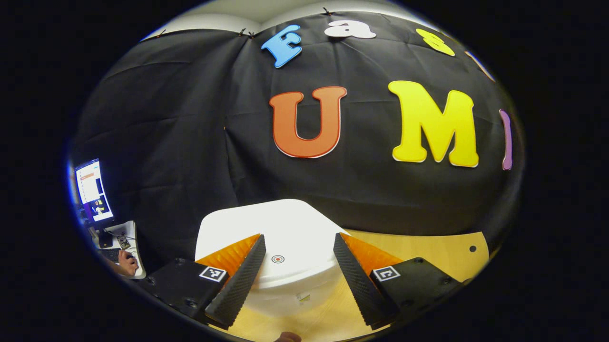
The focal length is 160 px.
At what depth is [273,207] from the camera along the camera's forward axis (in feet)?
0.864

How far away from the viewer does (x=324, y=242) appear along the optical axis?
0.543 feet

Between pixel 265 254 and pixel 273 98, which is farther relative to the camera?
pixel 273 98

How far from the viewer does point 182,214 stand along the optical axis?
57.6cm

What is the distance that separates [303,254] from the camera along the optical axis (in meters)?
0.144

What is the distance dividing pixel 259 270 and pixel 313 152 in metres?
0.454

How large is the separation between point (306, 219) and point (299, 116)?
43.7 cm

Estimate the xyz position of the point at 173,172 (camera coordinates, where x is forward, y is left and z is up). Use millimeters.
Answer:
(540, 625, 13)

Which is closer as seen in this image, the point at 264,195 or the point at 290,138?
the point at 290,138

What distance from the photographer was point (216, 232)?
0.172 metres

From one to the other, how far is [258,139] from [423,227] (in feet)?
2.558

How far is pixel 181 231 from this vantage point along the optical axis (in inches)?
22.19

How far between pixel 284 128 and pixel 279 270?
0.533m

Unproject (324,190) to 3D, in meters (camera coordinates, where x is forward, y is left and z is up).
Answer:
(0.530, -0.075, -0.065)

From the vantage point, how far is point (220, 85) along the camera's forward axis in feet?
1.987

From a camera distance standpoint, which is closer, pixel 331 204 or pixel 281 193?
pixel 331 204

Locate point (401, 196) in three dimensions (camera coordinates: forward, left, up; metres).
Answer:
(0.411, -0.316, -0.082)

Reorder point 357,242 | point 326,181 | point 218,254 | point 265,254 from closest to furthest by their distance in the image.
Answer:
point 218,254
point 357,242
point 265,254
point 326,181

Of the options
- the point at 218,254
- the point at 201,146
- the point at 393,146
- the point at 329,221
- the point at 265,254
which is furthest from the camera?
the point at 201,146

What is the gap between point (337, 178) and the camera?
50.0cm

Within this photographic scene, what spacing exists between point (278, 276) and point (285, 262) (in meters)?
0.020

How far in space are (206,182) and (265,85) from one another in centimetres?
60.1

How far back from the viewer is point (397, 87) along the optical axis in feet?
1.106
